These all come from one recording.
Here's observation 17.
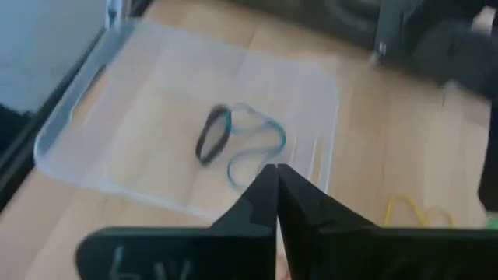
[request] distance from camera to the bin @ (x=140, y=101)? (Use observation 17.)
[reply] 26.8 centimeters
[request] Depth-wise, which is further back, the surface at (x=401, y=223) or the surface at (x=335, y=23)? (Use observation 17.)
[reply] The surface at (x=335, y=23)
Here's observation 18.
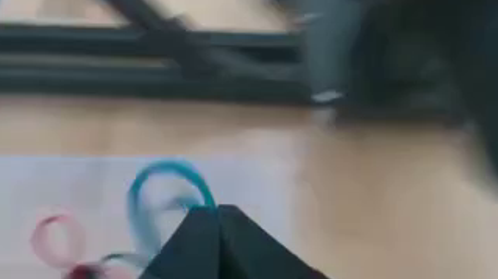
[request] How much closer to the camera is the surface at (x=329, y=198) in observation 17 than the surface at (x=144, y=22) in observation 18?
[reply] 26.8 centimeters
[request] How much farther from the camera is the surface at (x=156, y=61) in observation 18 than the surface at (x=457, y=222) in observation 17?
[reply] 14.8 centimeters
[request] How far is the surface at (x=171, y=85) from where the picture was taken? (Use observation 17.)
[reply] 28.0 centimeters
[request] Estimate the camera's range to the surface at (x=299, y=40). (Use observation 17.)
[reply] 32.7 centimeters
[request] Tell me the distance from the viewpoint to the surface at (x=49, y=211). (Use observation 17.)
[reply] 21.9 centimeters
